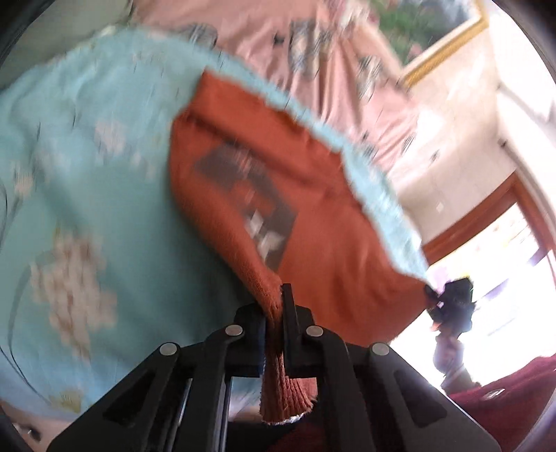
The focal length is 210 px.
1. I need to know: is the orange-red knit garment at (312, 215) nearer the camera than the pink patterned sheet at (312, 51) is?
Yes
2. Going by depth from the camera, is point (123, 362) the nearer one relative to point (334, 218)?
Yes
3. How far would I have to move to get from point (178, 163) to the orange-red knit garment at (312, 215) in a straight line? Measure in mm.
About 219 mm
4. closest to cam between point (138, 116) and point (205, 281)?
Point (205, 281)
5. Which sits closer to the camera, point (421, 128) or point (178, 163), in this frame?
Point (178, 163)
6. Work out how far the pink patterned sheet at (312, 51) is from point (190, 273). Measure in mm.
About 687 mm
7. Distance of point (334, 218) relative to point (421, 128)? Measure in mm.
About 1270 mm
